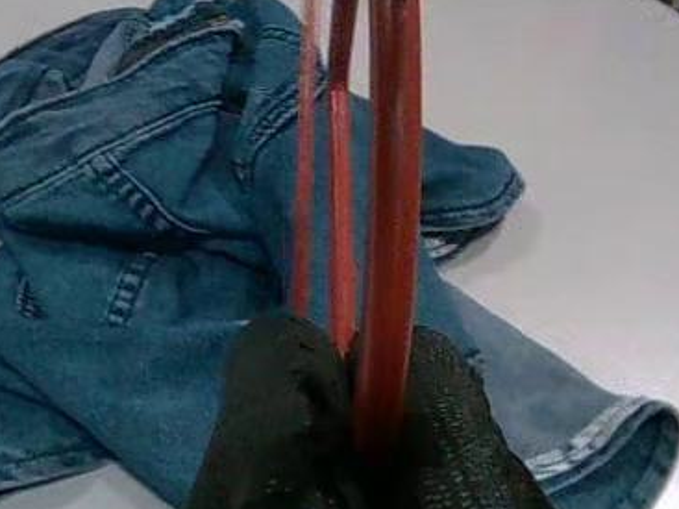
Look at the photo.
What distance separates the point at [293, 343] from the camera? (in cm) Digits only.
7.6

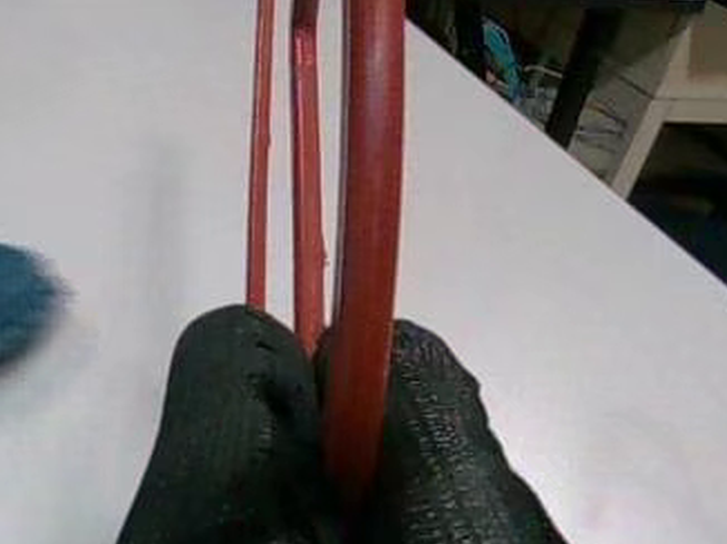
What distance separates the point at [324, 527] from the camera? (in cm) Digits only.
6.5

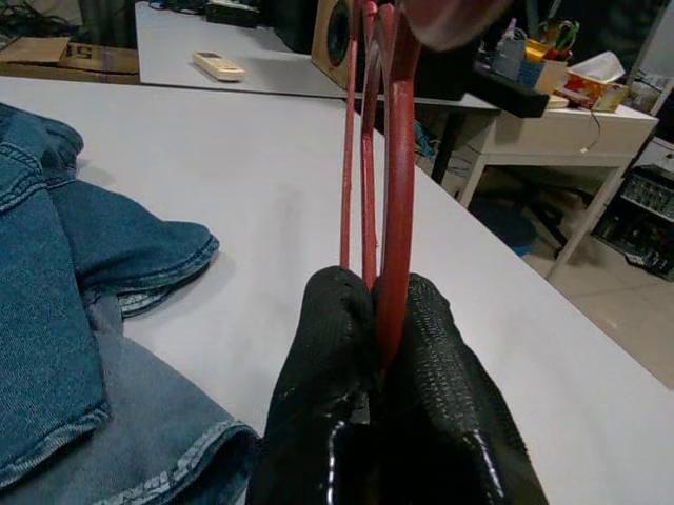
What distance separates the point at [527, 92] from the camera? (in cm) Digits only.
85.2

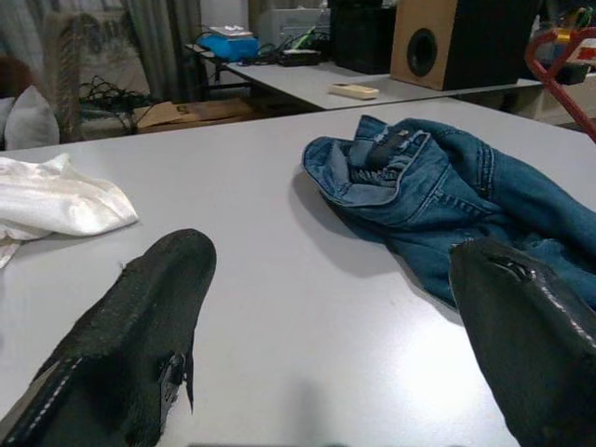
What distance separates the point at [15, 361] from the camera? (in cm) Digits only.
23.1

